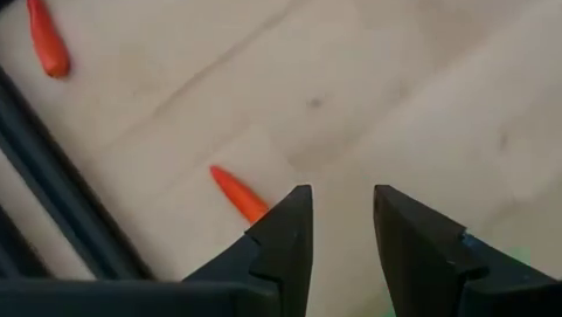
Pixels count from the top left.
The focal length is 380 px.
So how far is the surface at (x=299, y=14) from the surface at (x=249, y=15) (m)? A rough figure will do. Answer in a sentence.
The segment joining the surface at (x=299, y=14) and the surface at (x=249, y=15) has a length of 0.03 meters.
How far from the camera would you say the surface at (x=561, y=158) is (m)? A rough figure will do. Answer in a sentence.
The surface at (x=561, y=158) is at a depth of 0.22 meters.
The surface at (x=249, y=15) is how far from the camera (m)? A rough figure will do. Answer in a sentence.
The distance from the camera to the surface at (x=249, y=15) comes out to 0.24 meters.
how far away is the surface at (x=122, y=138) from the camera in this shot
In m, please. A rough figure will do. Answer in a sentence.
The z-distance from the camera to the surface at (x=122, y=138) is 0.25 meters.
Let me know the depth of the surface at (x=299, y=14). In m, please. A rough figure will do. Answer in a sentence.
The depth of the surface at (x=299, y=14) is 0.23 meters.
How far back from the lens is the surface at (x=331, y=94) (m)? A rough figure will do. Answer in a sentence.
The estimated depth of the surface at (x=331, y=94) from the camera is 0.23 meters.
Find the distance between the surface at (x=171, y=112) and the camera. In m, please. A rough figure will do. Answer in a sentence.
Seen from the camera, the surface at (x=171, y=112) lies at a depth of 0.25 meters.
